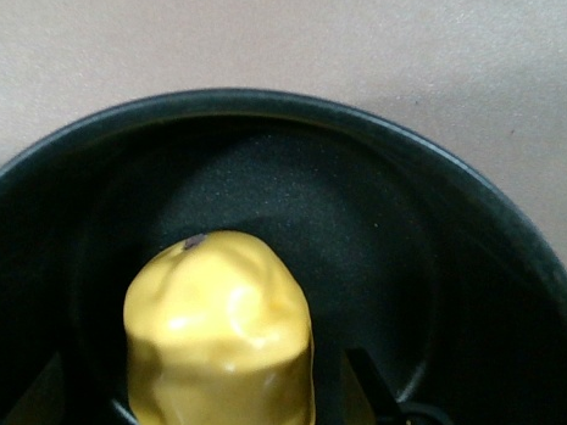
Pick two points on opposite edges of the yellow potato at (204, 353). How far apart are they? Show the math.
Physical size ≈ 5.9 cm
Opposite edges: (126, 355), (312, 351)
Size in the image = √((312 − 126)² + (355 − 351)²) = 186 px
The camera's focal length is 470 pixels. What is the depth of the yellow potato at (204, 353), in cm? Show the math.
Distance from the camera = focal length × physical size ÷ size in the image = 470 × 5.9 ÷ 186 = 14.9 cm
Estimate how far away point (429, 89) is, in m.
0.173
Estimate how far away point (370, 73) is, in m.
0.174
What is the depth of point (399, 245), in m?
0.181
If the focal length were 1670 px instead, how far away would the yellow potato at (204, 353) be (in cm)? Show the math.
Distance from the camera = focal length × physical size ÷ size in the image = 1670 × 5.9 ÷ 186 = 53.0 cm
